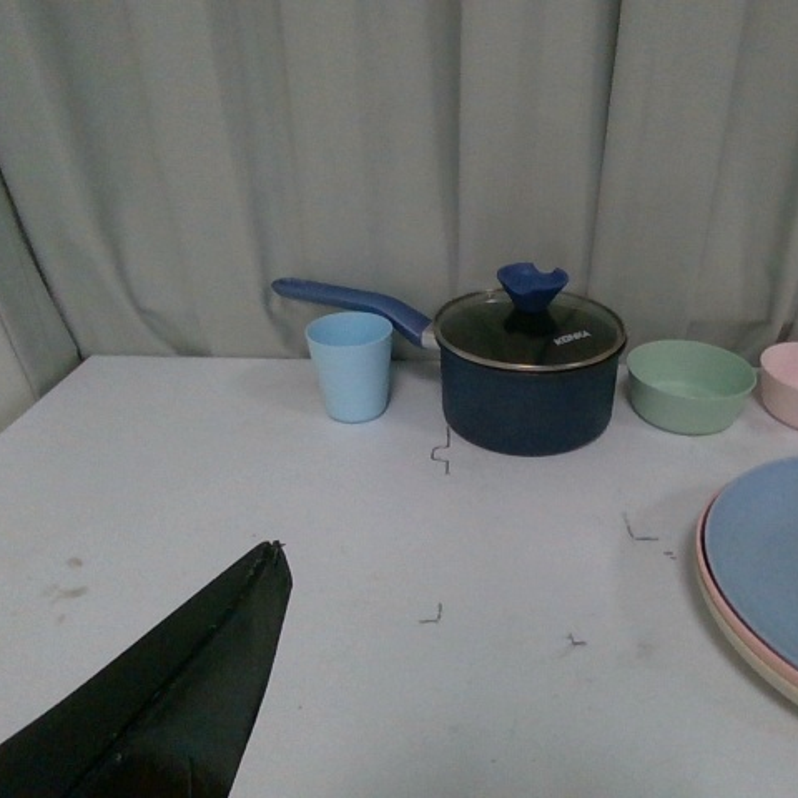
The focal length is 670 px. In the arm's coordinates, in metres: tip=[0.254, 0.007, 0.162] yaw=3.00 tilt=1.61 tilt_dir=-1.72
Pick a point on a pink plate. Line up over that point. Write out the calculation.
Pink plate: pixel (702, 557)
Going straight down, the gripper lands: below the picture
Gap right in the picture ≈ 0.138 m
Gap up in the picture ≈ 0.248 m
Picture right, in the arm's axes = (cos(yaw), sin(yaw)) = (cos(3.00), sin(3.00)) = (-0.990, 0.141)
Picture up, in the arm's axes = (-sin(yaw), cos(yaw)) = (-0.141, -0.990)
Move = gap right * picture right + gap up * picture up = 0.138 * (-0.990, 0.141) + 0.248 * (-0.141, -0.990) = (-0.172, -0.226) m
Goal = tip + move = (0.254, 0.007) + (-0.172, -0.226) = (0.082, -0.219) m
Distance to move = sqrt((-0.172)^2 + (-0.226)^2) = 0.284 m
Lined up to begin with (within 0.02 m)? 0.284 >= 0.02, so no
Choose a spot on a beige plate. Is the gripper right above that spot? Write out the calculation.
Beige plate: pixel (780, 679)
Going straight down, the gripper lands: below the picture
Gap right in the picture ≈ 0.158 m
Gap up in the picture ≈ 0.162 m
Picture right, in the arm's axes = (cos(yaw), sin(yaw)) = (cos(3.00), sin(3.00)) = (-0.990, 0.141)
Picture up, in the arm's axes = (-sin(yaw), cos(yaw)) = (-0.141, -0.990)
Move = gap right * picture right + gap up * picture up = 0.158 * (-0.990, 0.141) + 0.162 * (-0.141, -0.990) = (-0.179, -0.138) m
Goal = tip + move = (0.254, 0.007) + (-0.179, -0.138) = (0.075, -0.131) m
Distance to move = sqrt((-0.179)^2 + (-0.138)^2) = 0.226 m
Lined up (within 0.02 m)? 0.226 >= 0.02, so no
